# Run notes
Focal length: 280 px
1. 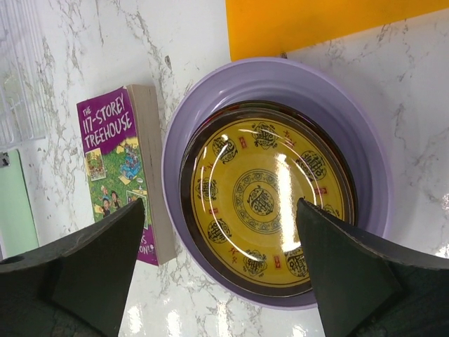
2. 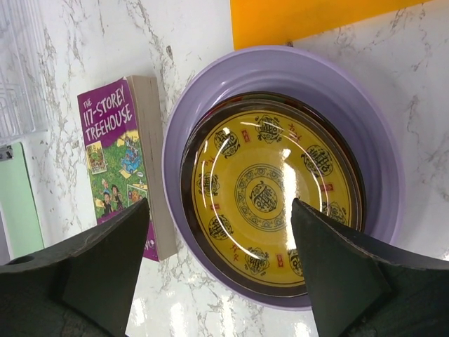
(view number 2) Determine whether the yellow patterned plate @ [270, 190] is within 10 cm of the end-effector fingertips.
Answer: Yes
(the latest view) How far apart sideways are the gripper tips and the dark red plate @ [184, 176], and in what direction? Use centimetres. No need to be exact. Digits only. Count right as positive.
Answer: -3
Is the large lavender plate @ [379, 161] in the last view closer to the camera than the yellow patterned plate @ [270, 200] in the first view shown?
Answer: Yes
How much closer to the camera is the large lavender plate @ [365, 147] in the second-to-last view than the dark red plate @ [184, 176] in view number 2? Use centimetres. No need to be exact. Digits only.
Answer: 7
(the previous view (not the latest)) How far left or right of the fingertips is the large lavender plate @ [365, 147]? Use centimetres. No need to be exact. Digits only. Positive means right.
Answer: +10
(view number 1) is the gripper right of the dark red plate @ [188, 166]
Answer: Yes
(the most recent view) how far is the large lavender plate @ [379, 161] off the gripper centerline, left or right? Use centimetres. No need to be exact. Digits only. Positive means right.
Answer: +10
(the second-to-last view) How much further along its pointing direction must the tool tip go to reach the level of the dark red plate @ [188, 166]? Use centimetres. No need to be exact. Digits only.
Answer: 9
